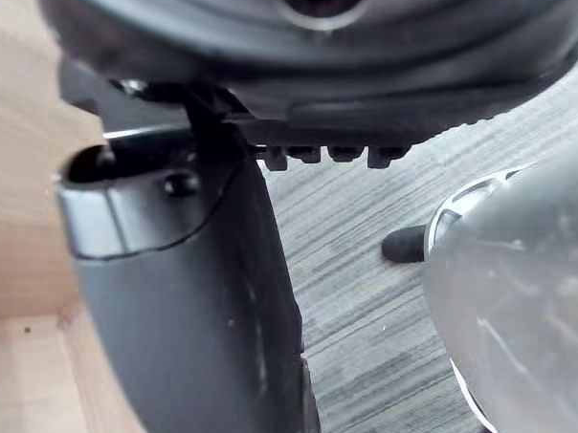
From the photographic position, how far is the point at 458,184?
546mm

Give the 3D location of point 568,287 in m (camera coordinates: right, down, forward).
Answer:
(0.097, 0.025, 0.095)

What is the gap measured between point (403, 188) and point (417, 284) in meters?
0.192

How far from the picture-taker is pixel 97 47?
47 millimetres

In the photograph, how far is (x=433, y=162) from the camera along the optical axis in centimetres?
56.9

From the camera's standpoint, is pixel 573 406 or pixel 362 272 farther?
pixel 362 272

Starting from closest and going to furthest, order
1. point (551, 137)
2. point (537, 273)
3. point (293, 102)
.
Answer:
point (293, 102), point (537, 273), point (551, 137)

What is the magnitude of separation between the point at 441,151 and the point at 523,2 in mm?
602

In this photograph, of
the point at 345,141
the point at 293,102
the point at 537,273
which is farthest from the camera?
the point at 537,273

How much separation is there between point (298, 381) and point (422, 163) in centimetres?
58.9

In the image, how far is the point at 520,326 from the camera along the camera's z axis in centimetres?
10.8

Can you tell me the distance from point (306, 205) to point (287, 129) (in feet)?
1.937

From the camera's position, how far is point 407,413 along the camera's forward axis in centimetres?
51.2

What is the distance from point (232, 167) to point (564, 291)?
0.119 m

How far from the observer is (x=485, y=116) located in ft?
0.196

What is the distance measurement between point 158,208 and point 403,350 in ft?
1.954

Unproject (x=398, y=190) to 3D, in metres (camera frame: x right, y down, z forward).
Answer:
(0.226, -0.052, 0.586)

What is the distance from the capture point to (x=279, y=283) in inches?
2.87

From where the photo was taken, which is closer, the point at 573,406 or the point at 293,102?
the point at 293,102

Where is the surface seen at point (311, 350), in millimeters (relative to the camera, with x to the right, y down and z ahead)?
(48, 281, 597)

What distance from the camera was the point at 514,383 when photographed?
0.107 meters

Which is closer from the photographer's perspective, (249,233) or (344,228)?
(249,233)

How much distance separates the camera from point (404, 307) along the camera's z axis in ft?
1.786
